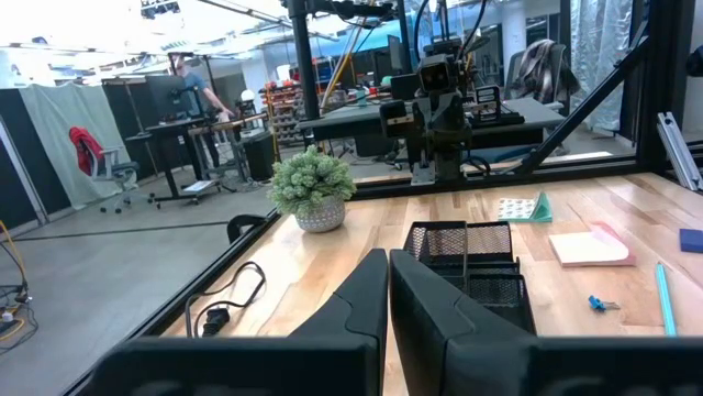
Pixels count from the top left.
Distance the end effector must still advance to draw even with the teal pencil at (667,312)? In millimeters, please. Roughly 186 millimeters.
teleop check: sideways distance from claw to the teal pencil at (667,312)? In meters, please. About 0.289 meters right.
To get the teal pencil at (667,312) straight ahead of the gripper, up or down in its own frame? Go down.
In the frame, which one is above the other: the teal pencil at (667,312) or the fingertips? In the frame, the fingertips are above the teal pencil at (667,312).
